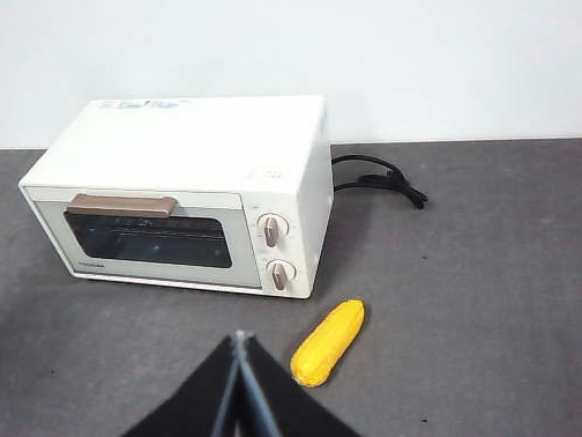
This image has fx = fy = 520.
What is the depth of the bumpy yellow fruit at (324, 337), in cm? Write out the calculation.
Physical size: about 4.1 cm
Edge pixels: (314, 330), (343, 350)
Apparent size = sqrt((343 - 314)^2 + (350 - 330)^2) = 35 px
Depth = focal length * physical size / apparent size = 520 * 4.1 / 35 = 60.9 cm
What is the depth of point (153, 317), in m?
0.725
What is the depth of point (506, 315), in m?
0.634
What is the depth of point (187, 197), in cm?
59.4
